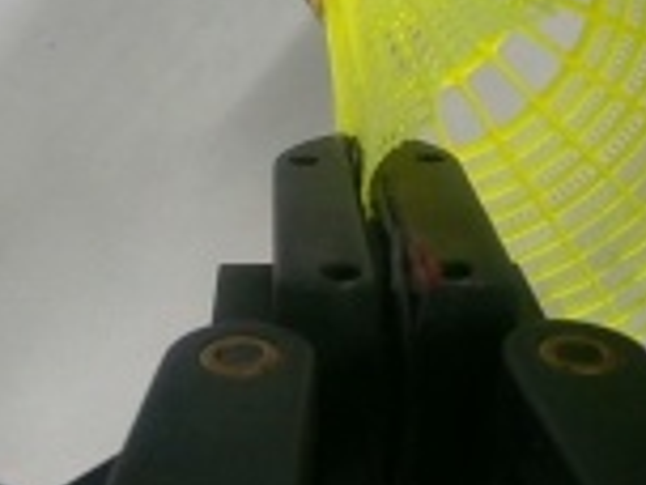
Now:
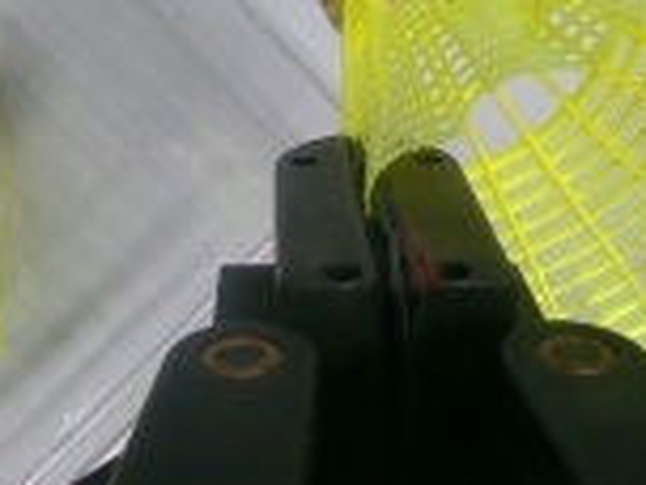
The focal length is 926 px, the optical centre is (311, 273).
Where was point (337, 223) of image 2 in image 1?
on the gripper
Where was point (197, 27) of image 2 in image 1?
out of view
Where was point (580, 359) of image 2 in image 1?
on the gripper
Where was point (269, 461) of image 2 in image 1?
on the gripper
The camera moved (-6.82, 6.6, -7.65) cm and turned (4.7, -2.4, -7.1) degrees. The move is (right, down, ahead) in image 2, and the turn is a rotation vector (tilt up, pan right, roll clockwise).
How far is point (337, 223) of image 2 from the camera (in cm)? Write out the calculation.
In image 1: it moves with the camera, so can't triangulate
Estimated depth ≈ 9.7 cm
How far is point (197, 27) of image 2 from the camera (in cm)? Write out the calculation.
In image 1: out of view, so can't triangulate
Estimated depth ≈ 24.6 cm
